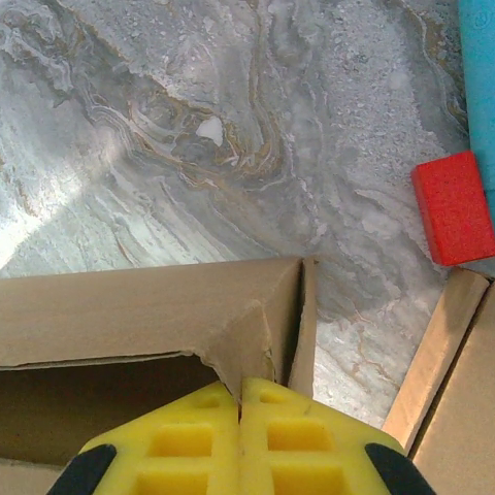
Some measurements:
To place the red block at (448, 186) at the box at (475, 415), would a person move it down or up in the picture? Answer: down
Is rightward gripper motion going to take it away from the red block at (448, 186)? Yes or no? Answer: no
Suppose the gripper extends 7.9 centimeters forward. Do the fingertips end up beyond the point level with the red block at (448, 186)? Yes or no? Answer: no
